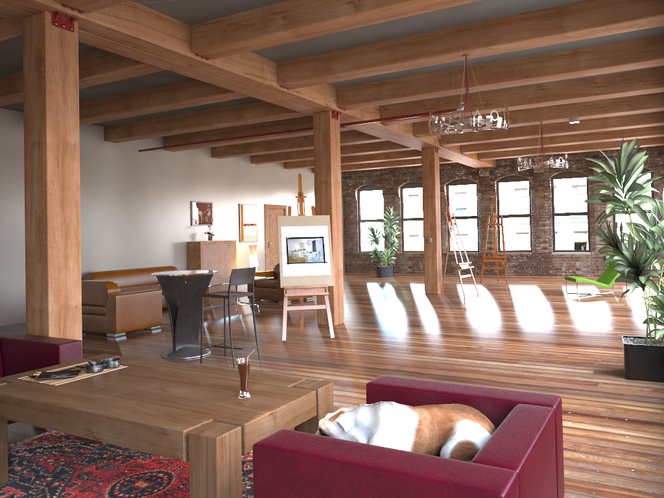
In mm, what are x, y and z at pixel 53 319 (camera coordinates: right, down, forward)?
(-2136, 743, 4406)

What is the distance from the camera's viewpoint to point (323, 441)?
6.55 ft

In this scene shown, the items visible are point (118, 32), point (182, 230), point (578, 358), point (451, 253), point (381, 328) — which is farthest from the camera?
point (451, 253)

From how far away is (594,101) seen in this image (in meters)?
9.21

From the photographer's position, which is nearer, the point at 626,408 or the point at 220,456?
the point at 220,456

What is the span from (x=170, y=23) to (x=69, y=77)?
1236 millimetres

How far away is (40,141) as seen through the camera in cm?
444

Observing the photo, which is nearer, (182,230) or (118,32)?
(118,32)

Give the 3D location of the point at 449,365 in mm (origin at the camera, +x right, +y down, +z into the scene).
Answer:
(1155, 1403, 5636)

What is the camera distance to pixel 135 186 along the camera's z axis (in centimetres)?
1125

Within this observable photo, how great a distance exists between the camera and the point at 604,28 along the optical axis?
17.1 feet

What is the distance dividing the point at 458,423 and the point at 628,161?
3.69 metres

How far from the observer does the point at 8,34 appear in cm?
502

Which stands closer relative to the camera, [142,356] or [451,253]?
[142,356]

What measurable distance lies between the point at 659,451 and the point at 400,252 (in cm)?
1435

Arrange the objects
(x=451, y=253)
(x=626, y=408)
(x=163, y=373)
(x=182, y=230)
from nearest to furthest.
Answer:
(x=163, y=373) → (x=626, y=408) → (x=182, y=230) → (x=451, y=253)

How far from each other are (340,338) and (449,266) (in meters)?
10.2

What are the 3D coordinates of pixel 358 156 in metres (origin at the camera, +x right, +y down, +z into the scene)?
(0.68, -1.67, 14.59)

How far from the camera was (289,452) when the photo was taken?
191cm

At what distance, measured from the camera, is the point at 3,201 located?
29.4ft

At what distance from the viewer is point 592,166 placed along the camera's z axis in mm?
14794

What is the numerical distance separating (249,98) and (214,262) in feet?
16.3

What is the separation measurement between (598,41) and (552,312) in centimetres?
436
